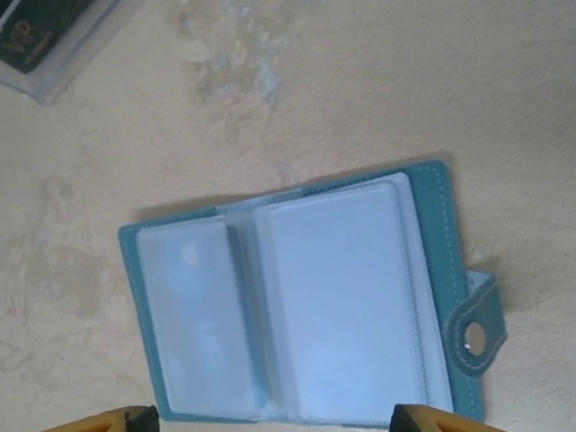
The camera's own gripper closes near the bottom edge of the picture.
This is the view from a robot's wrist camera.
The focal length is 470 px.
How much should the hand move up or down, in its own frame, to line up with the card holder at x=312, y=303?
down: 3.3 cm

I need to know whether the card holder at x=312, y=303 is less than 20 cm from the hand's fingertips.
yes

